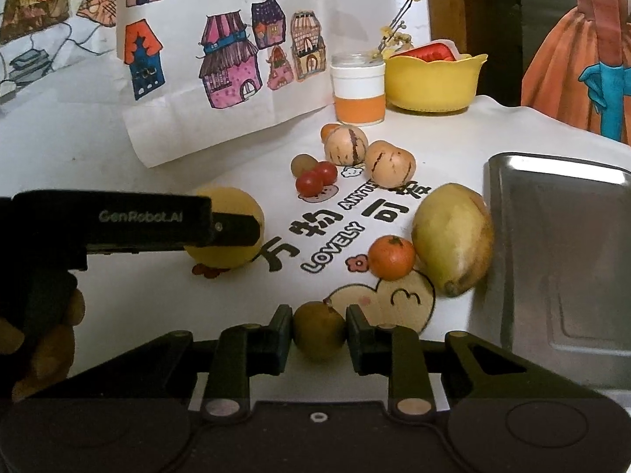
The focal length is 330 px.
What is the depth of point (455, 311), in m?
0.172
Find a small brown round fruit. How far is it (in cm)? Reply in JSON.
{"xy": [319, 335], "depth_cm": 11.8}
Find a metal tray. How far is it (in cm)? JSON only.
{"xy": [578, 265], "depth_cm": 17.9}
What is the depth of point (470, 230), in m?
0.163
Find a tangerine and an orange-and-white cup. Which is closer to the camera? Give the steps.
Tangerine: at (392, 256), depth ≈ 19.0 cm
Orange-and-white cup: at (357, 94), depth ≈ 44.3 cm
Compare the depths: 19.0 < 44.3
Closer to the camera: tangerine
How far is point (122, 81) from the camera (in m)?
0.248
